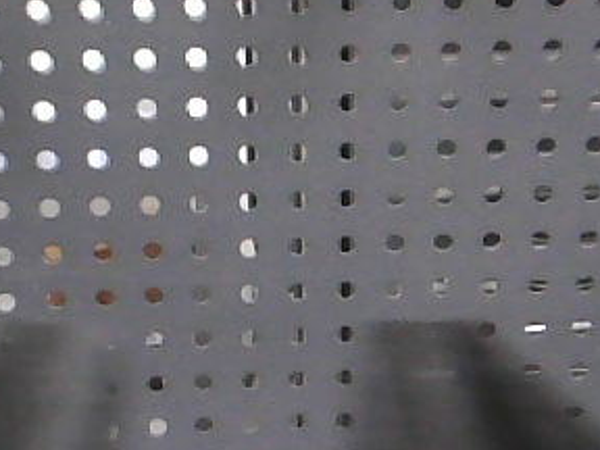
depth of the point at (563,246)
A: 30.7 in B: 14.1 in C: 6.4 in D: 67.1 in
-> B: 14.1 in
Can you tell how far the point at (565,269) is from the camera?
A: 23.1 in B: 14.2 in
-> B: 14.2 in
Please compute the straight-line distance between the point at (257,238) and the point at (565,269).
A: 24.2 in B: 7.5 in C: 13.4 in D: 4.1 in
-> D: 4.1 in
What's the distance from my viewpoint to the point at (42,196)?
A: 47.7 in B: 25.0 in C: 90.9 in D: 13.1 in
-> D: 13.1 in
